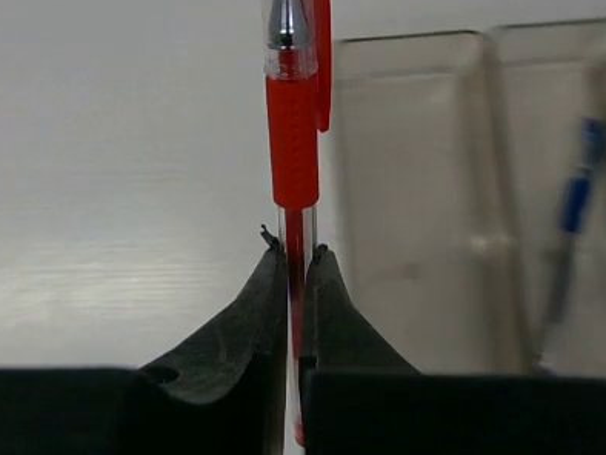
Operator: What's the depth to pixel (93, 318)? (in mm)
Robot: 335 mm.
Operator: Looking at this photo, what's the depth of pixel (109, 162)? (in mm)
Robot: 340 mm.
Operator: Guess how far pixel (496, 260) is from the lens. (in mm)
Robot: 333 mm.
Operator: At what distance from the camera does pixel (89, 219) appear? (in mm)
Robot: 338 mm.
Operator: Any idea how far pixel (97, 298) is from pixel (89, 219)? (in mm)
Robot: 44 mm.
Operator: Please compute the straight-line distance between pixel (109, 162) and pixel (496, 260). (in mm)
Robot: 222 mm.
